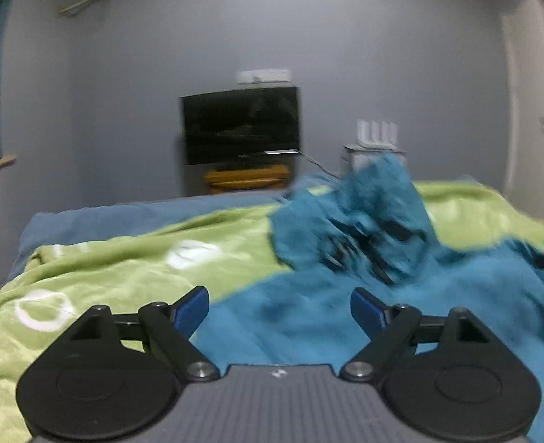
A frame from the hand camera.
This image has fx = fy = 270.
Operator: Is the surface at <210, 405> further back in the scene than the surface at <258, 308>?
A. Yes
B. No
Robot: B.
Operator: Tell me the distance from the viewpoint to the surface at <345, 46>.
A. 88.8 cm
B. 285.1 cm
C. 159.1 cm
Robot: C.
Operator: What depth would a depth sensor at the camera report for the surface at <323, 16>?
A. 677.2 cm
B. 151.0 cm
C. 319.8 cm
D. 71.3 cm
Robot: B.
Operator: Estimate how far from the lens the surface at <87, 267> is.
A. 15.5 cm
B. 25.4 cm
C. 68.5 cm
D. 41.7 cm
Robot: D.
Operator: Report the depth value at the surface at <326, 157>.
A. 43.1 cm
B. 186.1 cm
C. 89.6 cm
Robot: B.
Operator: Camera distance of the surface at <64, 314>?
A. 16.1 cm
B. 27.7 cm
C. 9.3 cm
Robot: B.
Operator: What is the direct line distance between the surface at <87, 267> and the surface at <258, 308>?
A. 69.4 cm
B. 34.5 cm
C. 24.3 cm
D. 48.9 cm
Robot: B.
